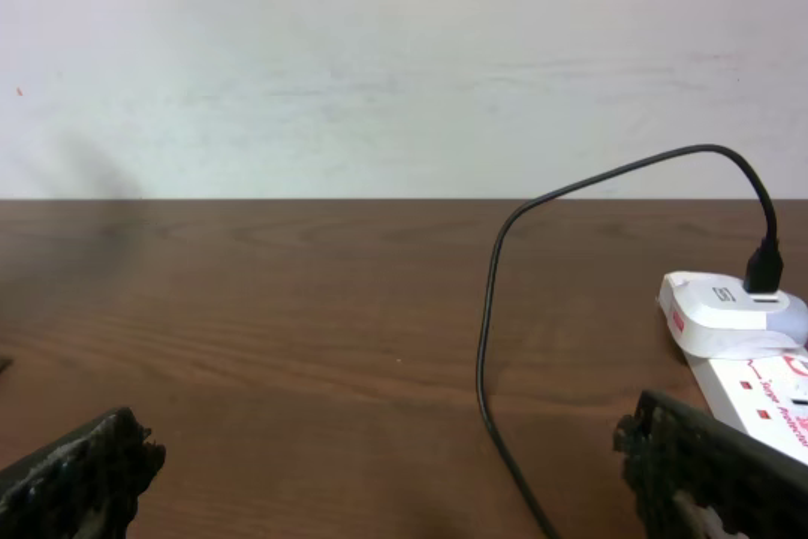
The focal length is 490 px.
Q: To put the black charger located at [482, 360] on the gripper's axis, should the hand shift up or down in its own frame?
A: down
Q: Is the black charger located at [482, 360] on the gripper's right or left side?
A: right
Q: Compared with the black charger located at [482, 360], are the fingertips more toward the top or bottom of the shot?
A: bottom
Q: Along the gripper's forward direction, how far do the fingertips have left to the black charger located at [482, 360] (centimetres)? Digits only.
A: 21.5
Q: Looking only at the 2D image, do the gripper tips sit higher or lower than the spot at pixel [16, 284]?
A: lower
